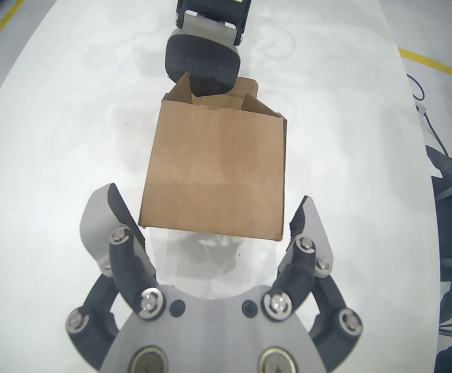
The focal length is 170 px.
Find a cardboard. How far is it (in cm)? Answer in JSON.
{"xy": [215, 176], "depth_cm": 10.0}
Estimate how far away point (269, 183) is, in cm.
10.1
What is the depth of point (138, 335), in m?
0.049
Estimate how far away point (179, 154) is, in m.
0.101
